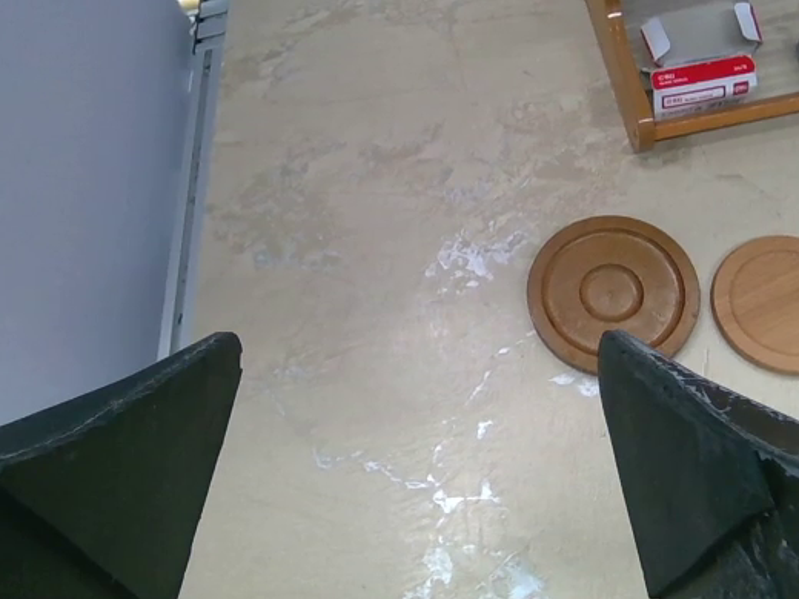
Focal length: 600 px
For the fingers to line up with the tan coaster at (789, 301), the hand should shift 22.0 centimeters right.
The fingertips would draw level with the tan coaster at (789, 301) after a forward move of 13.9 centimeters.
